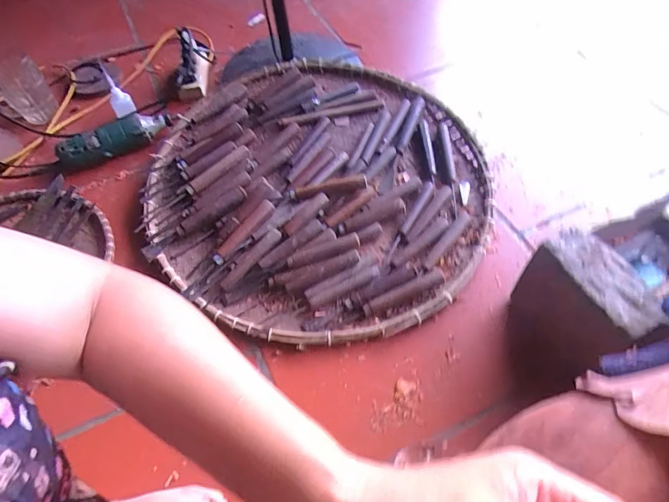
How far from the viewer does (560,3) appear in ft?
2.924

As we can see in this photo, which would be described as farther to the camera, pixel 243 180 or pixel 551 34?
pixel 551 34

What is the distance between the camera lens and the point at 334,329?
0.542 metres

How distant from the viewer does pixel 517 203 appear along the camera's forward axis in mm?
655

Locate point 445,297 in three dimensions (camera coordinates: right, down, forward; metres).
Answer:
(0.143, 0.060, 0.544)

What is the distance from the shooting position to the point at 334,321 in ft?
1.800

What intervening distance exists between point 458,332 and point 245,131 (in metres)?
0.460

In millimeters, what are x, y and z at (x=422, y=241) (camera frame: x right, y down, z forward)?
(125, -14, 599)

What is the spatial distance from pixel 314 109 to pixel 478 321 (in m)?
0.426

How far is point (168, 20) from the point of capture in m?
0.901

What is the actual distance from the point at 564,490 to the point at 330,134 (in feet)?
2.029

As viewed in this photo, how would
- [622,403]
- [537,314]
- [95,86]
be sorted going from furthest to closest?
[95,86] → [537,314] → [622,403]

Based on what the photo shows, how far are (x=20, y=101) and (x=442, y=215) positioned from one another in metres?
0.736

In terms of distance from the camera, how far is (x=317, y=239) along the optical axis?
1.953ft

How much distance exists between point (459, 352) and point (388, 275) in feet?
0.434

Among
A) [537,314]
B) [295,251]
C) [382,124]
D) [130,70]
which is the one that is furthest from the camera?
[130,70]

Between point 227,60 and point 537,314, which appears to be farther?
point 227,60

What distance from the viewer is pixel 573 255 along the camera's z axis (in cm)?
44.4

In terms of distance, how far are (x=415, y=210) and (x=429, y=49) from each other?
1.580 ft

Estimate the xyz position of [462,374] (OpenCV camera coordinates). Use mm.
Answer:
(156, 150, 514)

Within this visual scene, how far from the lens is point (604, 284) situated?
426 mm

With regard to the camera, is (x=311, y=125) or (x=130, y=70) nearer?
(x=311, y=125)

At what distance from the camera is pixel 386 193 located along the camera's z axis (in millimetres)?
651
